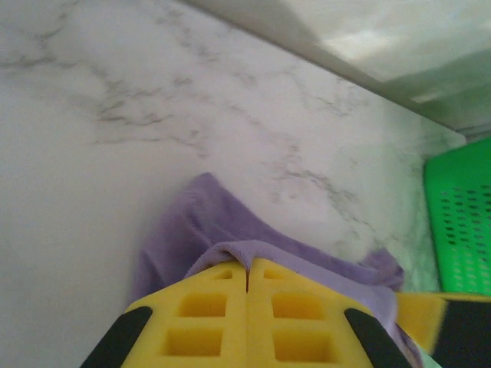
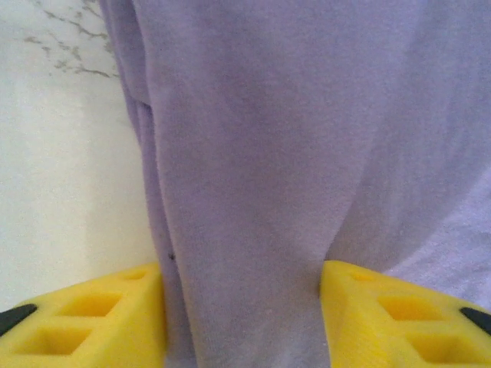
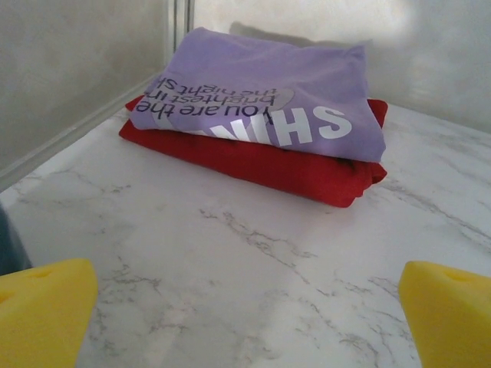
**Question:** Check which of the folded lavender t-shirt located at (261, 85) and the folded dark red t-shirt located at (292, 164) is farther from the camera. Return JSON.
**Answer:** {"answer": "folded lavender t-shirt"}

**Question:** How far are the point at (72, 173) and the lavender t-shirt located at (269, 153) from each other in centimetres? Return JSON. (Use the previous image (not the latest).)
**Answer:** {"answer_cm": 5.7}

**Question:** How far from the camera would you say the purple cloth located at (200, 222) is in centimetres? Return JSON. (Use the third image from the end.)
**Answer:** {"answer_cm": 11.8}

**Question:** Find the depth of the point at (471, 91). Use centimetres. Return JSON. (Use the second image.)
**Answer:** {"answer_cm": 11.0}

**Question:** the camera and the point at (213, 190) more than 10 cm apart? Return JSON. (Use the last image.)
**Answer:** {"answer": true}

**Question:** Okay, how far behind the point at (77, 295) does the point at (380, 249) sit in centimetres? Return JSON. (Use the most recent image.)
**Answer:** {"answer_cm": 15.7}

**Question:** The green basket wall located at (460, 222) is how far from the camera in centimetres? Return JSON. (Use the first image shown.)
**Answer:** {"answer_cm": 29.2}

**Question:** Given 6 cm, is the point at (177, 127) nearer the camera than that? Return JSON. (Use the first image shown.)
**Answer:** {"answer": false}

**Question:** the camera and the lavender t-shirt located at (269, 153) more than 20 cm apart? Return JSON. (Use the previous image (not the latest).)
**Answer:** {"answer": false}

